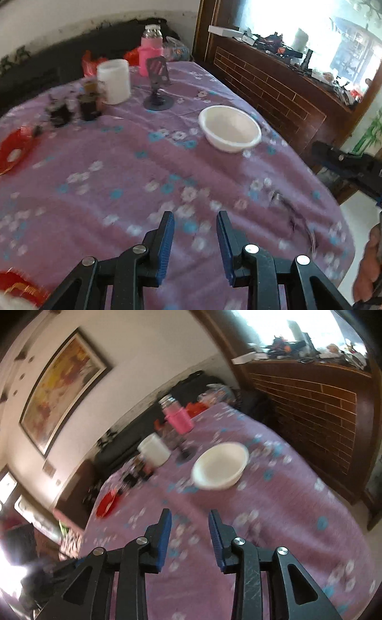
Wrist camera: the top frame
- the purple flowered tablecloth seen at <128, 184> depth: 27.4 cm
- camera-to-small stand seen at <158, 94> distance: 47.2 cm
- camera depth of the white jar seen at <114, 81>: 37.6 cm
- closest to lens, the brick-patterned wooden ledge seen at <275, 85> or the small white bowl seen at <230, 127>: the small white bowl
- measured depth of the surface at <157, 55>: 48.8 cm
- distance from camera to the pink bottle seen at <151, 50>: 46.7 cm
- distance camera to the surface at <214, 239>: 22.8 cm
